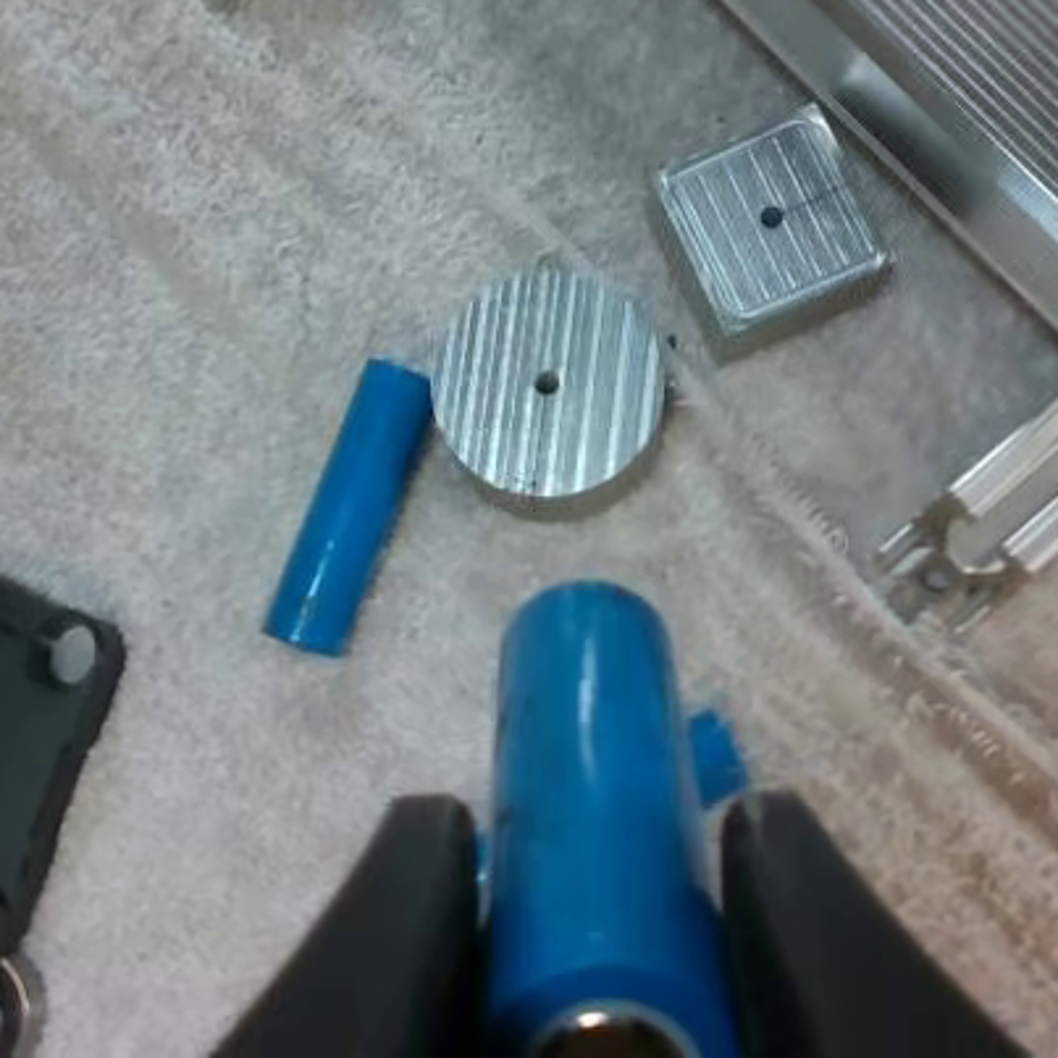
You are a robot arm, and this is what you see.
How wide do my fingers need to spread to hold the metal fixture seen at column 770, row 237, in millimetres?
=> 39
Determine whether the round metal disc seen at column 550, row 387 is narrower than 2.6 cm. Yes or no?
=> no
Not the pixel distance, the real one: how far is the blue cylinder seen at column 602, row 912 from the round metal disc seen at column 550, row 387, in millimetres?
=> 240
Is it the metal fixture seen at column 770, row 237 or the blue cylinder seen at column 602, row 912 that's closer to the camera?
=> blue cylinder
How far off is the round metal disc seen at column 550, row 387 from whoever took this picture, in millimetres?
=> 334
